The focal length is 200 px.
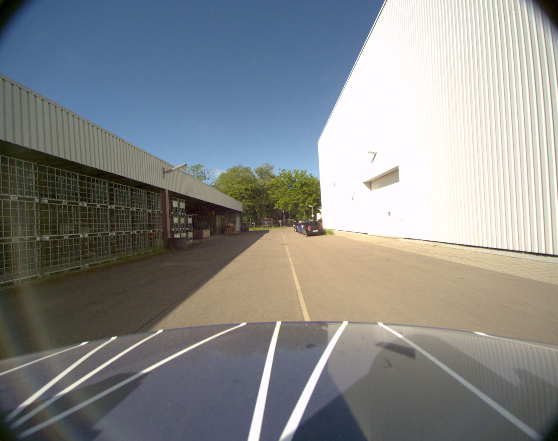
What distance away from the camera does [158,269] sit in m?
7.53

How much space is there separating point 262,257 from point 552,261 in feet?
30.0

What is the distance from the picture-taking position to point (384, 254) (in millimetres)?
8377

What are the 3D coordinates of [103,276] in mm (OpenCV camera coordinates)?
(-6170, 1953, 6881)

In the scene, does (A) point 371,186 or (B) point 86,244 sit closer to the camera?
(B) point 86,244

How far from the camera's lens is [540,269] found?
4.95 metres

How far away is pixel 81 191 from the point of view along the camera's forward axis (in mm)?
7125

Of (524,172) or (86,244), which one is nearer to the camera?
(524,172)

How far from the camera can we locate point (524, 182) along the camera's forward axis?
5693mm

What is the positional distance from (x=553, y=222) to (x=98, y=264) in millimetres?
14819

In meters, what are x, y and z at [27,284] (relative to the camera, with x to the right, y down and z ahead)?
(-7.43, 1.89, 5.80)

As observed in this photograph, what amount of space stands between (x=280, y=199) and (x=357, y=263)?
4403 centimetres

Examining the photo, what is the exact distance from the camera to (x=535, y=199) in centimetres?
547

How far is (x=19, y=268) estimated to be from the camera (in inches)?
220

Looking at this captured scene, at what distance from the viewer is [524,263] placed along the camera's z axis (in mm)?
5390

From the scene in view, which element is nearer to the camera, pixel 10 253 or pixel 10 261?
pixel 10 261

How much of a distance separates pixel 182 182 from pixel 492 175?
1661 centimetres

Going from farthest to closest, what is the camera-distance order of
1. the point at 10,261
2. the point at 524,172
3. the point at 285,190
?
the point at 285,190 → the point at 524,172 → the point at 10,261

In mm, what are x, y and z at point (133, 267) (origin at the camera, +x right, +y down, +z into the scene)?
(-6147, 1965, 8290)

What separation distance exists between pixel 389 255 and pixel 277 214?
53.0 m

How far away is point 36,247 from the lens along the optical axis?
6.88 meters

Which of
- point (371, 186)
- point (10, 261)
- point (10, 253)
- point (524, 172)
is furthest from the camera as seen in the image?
point (371, 186)

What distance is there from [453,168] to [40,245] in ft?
47.8
